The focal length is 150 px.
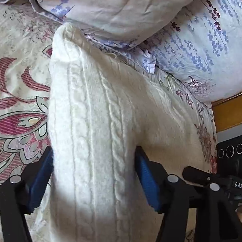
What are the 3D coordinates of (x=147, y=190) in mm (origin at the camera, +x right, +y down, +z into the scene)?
(17, 42, 85)

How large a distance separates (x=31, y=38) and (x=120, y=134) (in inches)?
5.44

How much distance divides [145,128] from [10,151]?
11.0cm

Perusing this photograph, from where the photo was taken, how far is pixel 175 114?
0.657 ft

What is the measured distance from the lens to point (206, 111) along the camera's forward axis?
519 mm

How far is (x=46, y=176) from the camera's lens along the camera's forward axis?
0.08 meters

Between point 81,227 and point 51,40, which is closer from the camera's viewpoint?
point 81,227

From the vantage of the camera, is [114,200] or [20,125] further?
[20,125]

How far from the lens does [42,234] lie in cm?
8.2

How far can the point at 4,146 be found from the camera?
3.56 inches

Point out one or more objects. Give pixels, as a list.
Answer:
- cream cable-knit sweater [91, 123]

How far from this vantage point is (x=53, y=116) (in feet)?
0.32

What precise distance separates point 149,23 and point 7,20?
0.568 feet

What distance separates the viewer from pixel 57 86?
0.10 metres

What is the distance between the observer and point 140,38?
20.2 centimetres

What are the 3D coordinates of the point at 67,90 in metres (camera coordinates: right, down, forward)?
(-0.036, -0.021, 0.097)

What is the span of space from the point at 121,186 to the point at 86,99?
0.197ft

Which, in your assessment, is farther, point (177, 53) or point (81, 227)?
point (177, 53)
